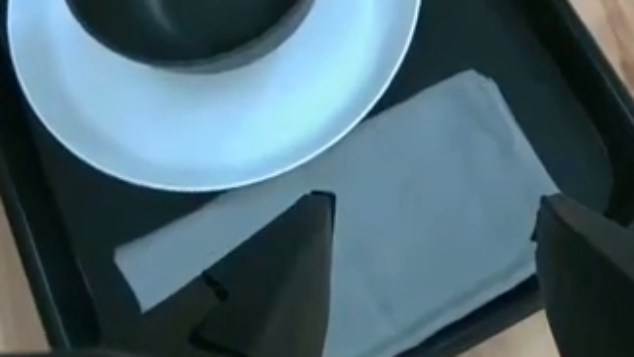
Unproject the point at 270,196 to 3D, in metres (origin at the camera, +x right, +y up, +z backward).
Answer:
(-0.026, -0.009, -0.381)

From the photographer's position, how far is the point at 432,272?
1.168ft

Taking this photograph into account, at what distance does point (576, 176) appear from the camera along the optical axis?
0.357 m

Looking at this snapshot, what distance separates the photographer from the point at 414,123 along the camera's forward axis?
374 millimetres

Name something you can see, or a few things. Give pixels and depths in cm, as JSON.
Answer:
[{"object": "napkin", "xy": [354, 211], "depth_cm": 37.1}]

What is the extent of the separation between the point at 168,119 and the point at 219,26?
6.6cm

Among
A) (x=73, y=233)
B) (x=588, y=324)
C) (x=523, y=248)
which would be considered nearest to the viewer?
(x=588, y=324)

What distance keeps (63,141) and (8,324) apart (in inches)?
4.45

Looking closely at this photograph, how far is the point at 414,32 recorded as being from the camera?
1.275 feet

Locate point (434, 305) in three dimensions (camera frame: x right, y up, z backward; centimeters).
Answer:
(6.5, -6.9, -35.2)

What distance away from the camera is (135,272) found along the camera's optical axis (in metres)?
0.387

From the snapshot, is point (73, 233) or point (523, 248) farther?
point (73, 233)

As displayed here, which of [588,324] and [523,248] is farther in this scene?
[523,248]

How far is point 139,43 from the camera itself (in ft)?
1.247

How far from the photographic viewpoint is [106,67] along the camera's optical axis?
1.363 ft

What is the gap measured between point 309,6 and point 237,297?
286 millimetres

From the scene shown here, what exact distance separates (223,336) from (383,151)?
0.317 m

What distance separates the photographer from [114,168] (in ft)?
1.273
